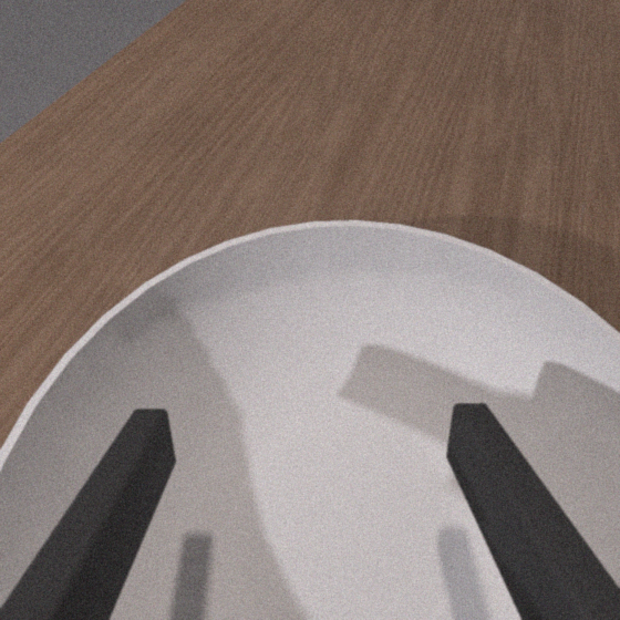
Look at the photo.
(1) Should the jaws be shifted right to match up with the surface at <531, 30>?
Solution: yep
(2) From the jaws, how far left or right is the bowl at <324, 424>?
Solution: Compared with the fingertips, the bowl sits off to the side by 0.6 cm to the right.
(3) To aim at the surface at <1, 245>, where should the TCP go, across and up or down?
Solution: Centering the claw on the surface at <1, 245> means moving it 18.1 cm to the left and 2.2 cm up.
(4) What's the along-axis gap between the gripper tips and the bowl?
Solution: In the gripper's forward direction, the gap from the tips to the bowl measures 4.6 cm.
